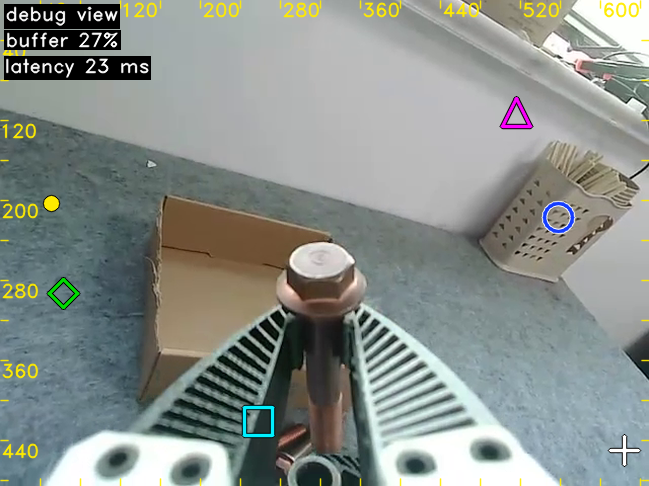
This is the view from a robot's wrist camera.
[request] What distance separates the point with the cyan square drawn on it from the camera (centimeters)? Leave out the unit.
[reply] 9.2
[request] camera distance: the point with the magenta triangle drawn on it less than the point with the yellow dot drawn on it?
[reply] no
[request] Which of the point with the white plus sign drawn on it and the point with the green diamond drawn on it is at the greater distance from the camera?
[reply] point with the white plus sign drawn on it
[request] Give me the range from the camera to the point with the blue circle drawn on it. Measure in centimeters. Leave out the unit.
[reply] 63.3
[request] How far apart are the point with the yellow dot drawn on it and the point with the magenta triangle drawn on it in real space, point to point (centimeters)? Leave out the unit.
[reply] 53.3
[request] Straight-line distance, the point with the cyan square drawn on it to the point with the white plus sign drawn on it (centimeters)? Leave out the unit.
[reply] 54.5
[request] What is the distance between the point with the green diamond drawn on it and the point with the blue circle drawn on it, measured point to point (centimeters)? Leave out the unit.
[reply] 59.8
